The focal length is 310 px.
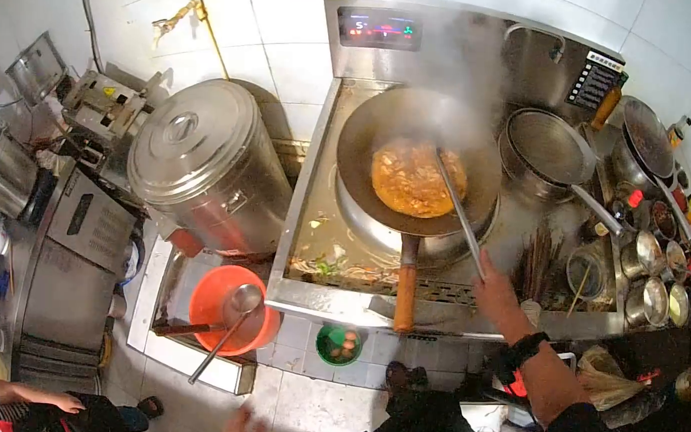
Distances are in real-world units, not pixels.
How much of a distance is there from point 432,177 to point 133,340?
1579mm

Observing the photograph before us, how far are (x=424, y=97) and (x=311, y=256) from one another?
1.522 feet

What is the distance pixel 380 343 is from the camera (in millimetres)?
1312

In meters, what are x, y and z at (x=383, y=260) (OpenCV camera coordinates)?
(0.091, 0.107, 0.730)

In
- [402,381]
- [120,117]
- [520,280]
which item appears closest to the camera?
[520,280]

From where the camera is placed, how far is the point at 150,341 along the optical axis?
3.914 ft

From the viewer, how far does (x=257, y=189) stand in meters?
1.115

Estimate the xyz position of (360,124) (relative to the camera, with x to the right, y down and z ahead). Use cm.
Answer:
(3.3, -20.7, 67.2)

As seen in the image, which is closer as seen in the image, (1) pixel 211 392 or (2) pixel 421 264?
(2) pixel 421 264

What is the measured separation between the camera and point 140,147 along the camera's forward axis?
3.015 feet

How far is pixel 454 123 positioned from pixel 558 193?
46.6 centimetres

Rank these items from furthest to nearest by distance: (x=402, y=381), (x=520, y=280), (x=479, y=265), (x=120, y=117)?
(x=402, y=381)
(x=120, y=117)
(x=520, y=280)
(x=479, y=265)

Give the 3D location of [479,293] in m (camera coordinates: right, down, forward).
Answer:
(0.255, 0.149, 0.536)

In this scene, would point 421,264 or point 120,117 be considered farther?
point 120,117

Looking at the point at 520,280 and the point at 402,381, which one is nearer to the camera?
the point at 520,280

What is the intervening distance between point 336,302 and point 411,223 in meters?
0.254

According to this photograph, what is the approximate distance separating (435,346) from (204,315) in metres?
1.036

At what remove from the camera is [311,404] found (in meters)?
1.228

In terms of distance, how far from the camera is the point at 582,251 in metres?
0.672

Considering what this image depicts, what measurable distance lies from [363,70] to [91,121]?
1183 millimetres

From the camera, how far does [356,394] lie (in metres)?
1.231

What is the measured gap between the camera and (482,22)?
0.666m

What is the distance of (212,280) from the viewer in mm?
1216
